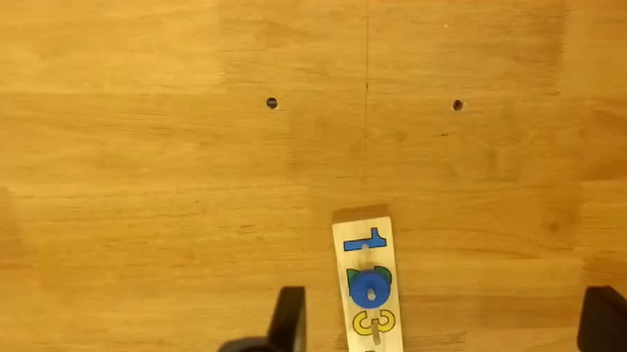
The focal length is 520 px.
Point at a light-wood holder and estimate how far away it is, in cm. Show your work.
Location: (358, 343)
Edge pixels: (345, 321), (401, 315)
Size in the image = sqrt((401 - 345)**2 + (321 - 315)**2) = 56 px
Actual size ~ 5.5 cm
Depth = focal length * actual size / size in the image = 520 * 5.5 / 56 = 51.1 cm
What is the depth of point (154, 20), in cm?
41.3
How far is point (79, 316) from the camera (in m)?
0.493
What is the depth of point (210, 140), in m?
0.446
